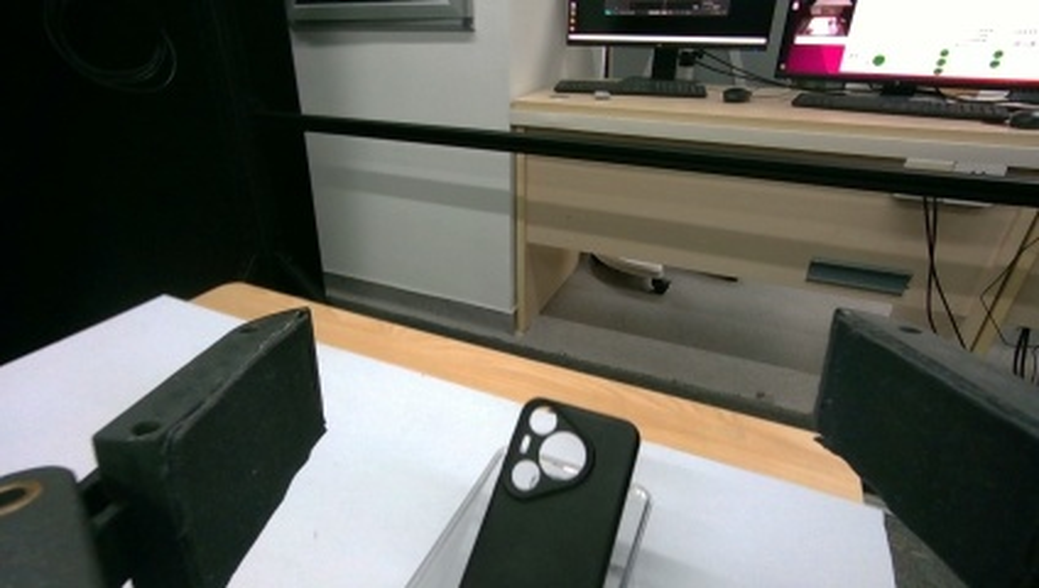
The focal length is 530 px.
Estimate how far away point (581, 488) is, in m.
0.311
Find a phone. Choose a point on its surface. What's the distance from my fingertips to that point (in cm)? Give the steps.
Where the fingertips would meet: at (560, 324), depth ≈ 11.2 cm
Phone: at (557, 508), depth ≈ 30.9 cm
Forward = object depth - fingertip depth = 30.9 - 11.2 = 19.7 cm
Right of the fingertips ≈ 1.4 cm
Down from the fingertips ≈ 11.8 cm
Distance = sqrt(forward^2 + right^2 + down^2) = sqrt(19.7^2 + 1.4^2 + 11.8^2) = 23.0 cm
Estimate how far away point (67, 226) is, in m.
1.278
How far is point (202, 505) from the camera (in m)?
0.063
